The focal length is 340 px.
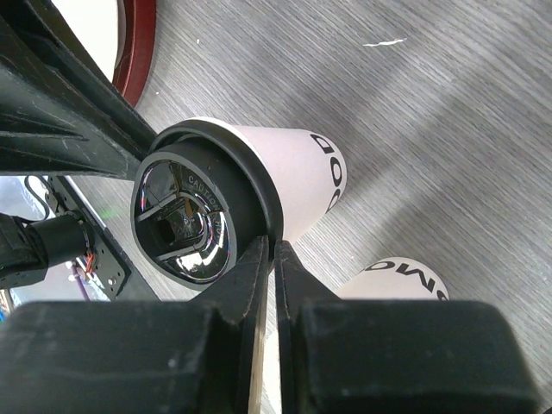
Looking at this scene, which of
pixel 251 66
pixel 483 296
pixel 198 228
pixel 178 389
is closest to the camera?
pixel 178 389

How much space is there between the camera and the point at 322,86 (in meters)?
0.233

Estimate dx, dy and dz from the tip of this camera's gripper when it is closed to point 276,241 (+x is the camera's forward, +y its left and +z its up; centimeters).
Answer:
(-0.7, -0.2, 0.4)

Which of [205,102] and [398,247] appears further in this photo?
[205,102]

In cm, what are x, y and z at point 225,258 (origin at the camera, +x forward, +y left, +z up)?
(14.8, 2.3, -2.3)

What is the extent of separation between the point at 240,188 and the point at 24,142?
104 mm

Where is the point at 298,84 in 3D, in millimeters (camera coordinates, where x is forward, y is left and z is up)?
(242, -15, 88)

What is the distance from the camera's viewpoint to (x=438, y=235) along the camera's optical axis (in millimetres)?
215

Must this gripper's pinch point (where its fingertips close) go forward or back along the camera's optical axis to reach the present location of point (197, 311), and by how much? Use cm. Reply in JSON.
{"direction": "back", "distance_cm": 10.9}

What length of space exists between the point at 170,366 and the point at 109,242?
47.4 centimetres

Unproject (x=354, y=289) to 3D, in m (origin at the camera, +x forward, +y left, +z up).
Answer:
(0.192, -0.044, -0.047)

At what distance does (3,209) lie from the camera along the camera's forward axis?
650mm

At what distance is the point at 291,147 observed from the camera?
0.591 feet

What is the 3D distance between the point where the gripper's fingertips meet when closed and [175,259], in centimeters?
5.2

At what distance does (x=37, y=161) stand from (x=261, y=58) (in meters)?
0.166

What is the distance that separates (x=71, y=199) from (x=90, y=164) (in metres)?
0.362

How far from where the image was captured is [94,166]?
168 millimetres

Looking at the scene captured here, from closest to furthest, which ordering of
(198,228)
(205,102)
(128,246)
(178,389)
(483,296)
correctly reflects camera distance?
1. (178,389)
2. (198,228)
3. (483,296)
4. (205,102)
5. (128,246)

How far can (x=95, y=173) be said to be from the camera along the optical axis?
0.553 feet

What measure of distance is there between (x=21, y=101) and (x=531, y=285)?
271mm

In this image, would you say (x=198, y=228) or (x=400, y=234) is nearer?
(x=198, y=228)

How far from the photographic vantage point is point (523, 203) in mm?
185

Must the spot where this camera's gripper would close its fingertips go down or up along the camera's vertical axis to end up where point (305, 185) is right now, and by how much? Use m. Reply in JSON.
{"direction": "up", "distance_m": 0.029}

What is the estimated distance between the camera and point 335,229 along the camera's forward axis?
0.256m

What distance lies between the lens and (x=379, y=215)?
233 millimetres

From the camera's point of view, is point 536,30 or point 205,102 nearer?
point 536,30

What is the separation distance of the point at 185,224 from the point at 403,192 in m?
0.140
